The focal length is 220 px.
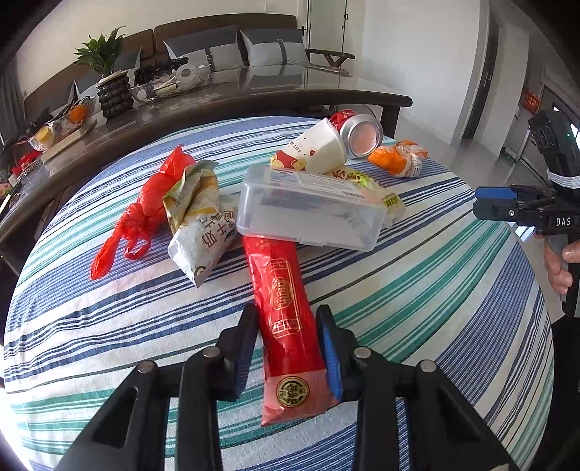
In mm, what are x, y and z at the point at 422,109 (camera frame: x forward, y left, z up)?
(1647, -1437, 1476)

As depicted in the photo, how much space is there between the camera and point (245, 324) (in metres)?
0.096

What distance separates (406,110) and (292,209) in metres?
2.635

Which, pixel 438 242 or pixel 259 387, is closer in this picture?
pixel 259 387

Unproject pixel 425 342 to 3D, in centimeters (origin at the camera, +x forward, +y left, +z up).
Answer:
(11.5, -9.1, -6.0)

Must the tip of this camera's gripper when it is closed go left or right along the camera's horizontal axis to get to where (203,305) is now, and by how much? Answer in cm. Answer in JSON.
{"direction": "left", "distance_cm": 5.1}

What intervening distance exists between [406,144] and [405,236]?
5.85 inches

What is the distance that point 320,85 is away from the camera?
0.439 m

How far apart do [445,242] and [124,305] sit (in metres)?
0.274

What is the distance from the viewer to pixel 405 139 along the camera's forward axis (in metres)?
1.473

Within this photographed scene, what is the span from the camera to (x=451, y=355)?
4.20 inches

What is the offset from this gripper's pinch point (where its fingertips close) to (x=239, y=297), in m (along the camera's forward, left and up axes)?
(0.004, 0.029, 0.005)

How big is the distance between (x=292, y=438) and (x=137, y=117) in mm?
559

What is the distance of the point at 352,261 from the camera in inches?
6.10

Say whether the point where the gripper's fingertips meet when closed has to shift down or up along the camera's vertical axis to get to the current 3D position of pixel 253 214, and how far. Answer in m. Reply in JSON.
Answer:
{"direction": "up", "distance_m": 0.054}

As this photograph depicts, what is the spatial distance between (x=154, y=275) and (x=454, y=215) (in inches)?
11.75

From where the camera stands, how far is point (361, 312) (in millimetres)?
130

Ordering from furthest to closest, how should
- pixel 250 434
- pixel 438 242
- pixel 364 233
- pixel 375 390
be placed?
pixel 438 242
pixel 364 233
pixel 250 434
pixel 375 390

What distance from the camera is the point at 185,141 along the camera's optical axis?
0.934ft

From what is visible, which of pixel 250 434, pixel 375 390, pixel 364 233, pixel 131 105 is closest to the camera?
pixel 375 390

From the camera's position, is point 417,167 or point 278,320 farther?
point 417,167

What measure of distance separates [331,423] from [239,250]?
0.128 m

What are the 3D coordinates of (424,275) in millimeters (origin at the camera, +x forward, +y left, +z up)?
(148, -108, -20)

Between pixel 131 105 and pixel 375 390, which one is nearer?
pixel 375 390

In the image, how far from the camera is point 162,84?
379mm

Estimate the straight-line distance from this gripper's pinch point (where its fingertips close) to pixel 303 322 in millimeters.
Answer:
31

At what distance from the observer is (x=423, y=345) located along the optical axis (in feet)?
0.374
